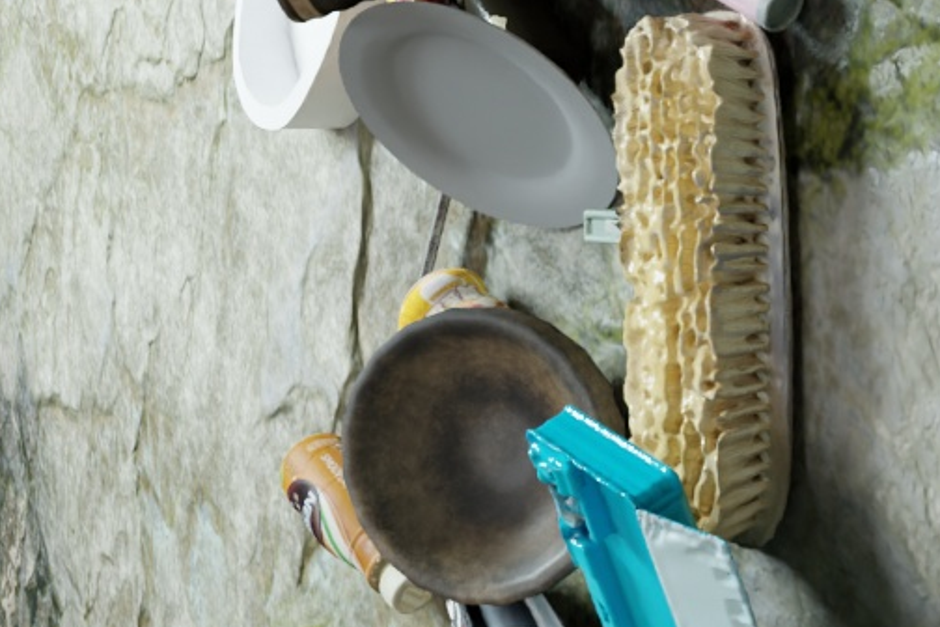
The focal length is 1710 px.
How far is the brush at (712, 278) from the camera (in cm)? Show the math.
Edge pixels: (699, 11), (719, 537)
True size across the line of sight ≈ 26.0 cm
Size in pixels = sqrt((719 - 699)^2 + (537 - 11)^2) = 526 px
Distance from the camera = focal length * true size / size in pixels = 1710 * 26.0 / 526 = 84.5 cm
